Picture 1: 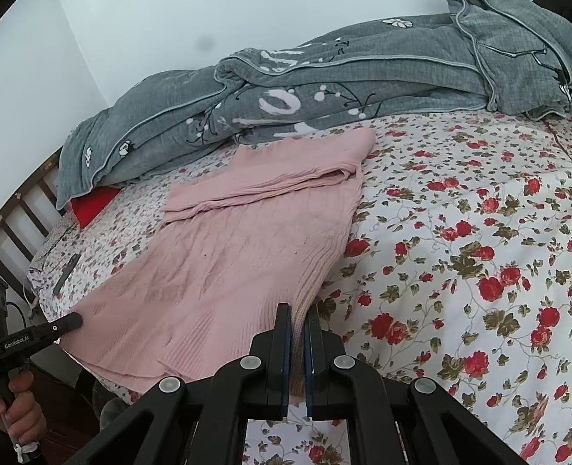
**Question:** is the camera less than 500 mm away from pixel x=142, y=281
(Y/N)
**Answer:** Y.

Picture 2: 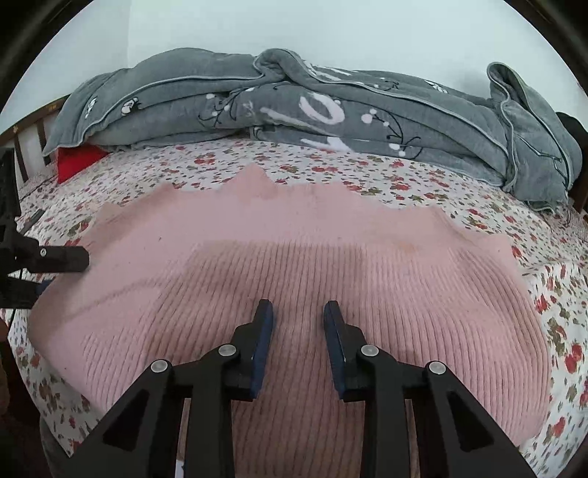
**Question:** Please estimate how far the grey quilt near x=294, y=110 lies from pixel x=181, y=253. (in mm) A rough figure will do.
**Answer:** Roughly 382 mm.

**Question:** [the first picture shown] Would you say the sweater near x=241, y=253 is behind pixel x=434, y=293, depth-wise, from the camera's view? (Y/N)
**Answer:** Y.

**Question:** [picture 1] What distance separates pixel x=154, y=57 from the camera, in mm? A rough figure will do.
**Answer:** Roughly 819 mm.

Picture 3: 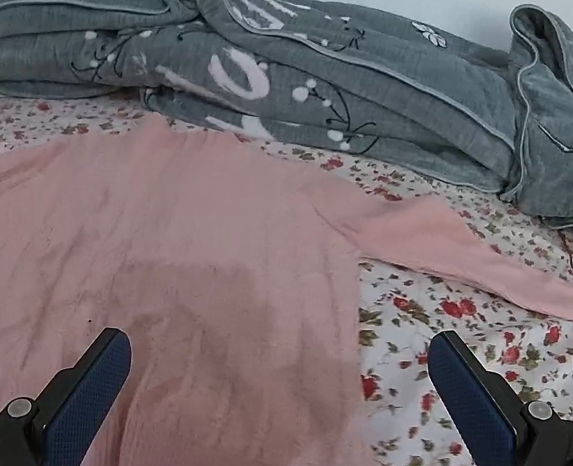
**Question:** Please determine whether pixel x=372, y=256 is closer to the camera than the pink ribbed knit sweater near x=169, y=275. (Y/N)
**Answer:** N.

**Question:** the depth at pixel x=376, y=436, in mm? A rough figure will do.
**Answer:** Roughly 189 mm.

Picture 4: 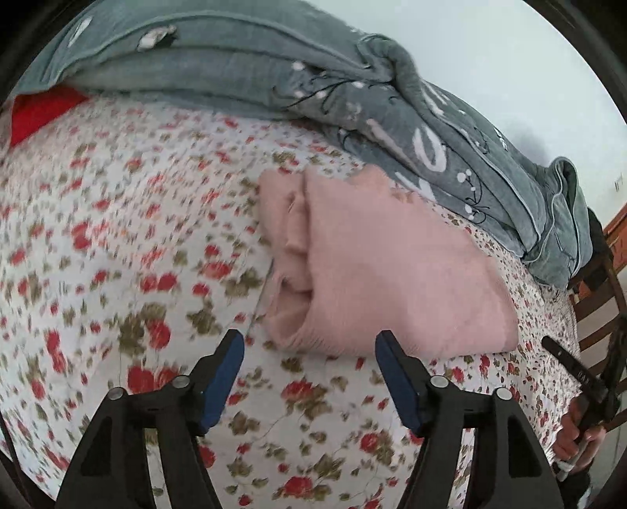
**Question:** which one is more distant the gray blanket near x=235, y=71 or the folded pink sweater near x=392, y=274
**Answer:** The gray blanket.

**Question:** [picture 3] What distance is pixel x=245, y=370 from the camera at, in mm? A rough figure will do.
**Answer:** Roughly 210 mm.

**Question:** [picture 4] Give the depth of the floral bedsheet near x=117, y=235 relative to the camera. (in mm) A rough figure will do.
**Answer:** Roughly 167 mm.

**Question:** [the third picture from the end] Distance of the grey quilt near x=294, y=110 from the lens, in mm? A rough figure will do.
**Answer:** Roughly 396 mm.

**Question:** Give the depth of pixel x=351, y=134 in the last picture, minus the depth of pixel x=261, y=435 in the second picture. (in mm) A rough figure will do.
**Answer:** 307 mm.

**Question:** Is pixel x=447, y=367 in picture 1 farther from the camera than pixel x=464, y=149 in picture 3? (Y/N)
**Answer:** N.

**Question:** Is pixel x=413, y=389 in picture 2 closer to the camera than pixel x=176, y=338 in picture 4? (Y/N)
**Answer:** Y.

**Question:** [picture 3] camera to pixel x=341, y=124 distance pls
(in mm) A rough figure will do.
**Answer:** Roughly 509 mm.

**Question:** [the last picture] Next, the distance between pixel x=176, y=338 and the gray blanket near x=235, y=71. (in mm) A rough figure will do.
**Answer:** Roughly 376 mm.

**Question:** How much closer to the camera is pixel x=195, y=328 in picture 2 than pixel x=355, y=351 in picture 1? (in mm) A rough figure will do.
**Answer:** 71 mm.

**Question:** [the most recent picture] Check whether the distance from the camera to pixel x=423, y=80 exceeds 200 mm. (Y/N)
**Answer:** Y.

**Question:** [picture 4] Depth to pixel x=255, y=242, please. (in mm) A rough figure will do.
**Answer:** Roughly 218 mm.

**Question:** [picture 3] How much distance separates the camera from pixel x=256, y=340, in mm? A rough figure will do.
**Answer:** Roughly 230 mm.

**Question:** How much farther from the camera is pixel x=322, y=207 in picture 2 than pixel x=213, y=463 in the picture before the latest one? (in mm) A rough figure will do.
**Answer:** 52 mm.

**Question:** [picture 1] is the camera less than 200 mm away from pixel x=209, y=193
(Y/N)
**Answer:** N.

